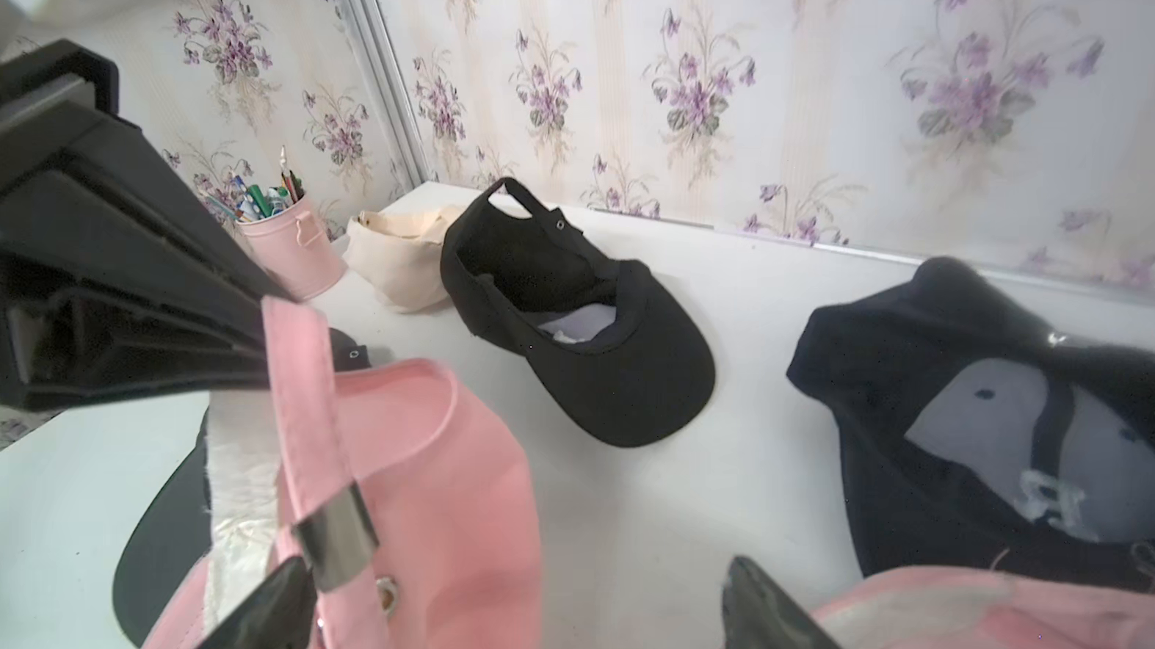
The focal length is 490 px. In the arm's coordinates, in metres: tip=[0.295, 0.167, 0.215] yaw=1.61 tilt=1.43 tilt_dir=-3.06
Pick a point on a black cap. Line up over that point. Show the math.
Black cap: pixel (529, 278)
Where the gripper would land: below the picture
Error right in the picture: about -0.025 m
Error up in the picture: about 0.369 m
Picture right, in the arm's axes = (cos(yaw), sin(yaw)) = (cos(1.61), sin(1.61)) = (-0.039, 0.999)
Picture up, in the arm's axes = (-sin(yaw), cos(yaw)) = (-0.999, -0.039)
Move = error right * picture right + error up * picture up = -0.025 * (-0.039, 0.999) + 0.369 * (-0.999, -0.039) = (-0.368, -0.039) m
Target = tip + move = (0.295, 0.167) + (-0.368, -0.039) = (-0.073, 0.128) m
Distance to move = sqrt((-0.368)^2 + (-0.039)^2) = 0.370 m
Already lined up (within 0.02 m)? 0.370 >= 0.02, so no
